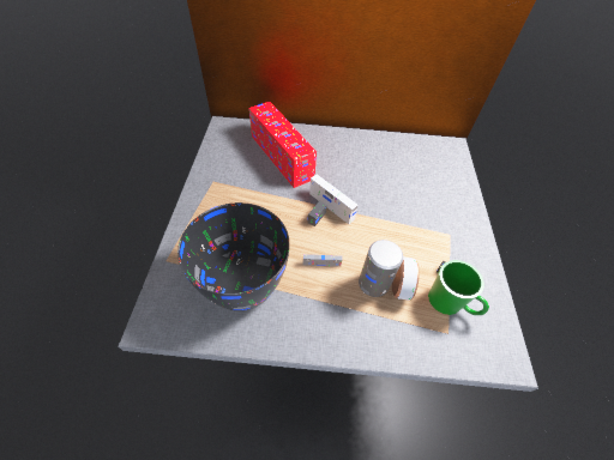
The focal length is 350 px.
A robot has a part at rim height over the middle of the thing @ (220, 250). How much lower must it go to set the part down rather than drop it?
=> 13 cm.
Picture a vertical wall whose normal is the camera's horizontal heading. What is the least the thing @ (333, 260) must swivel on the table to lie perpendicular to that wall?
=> 88°.
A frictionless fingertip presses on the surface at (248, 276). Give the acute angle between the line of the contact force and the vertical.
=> 0°.
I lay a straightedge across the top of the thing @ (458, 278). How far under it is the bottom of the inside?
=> 8 cm.
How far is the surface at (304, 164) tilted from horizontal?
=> 90°.
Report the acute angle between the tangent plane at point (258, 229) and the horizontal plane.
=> 77°.
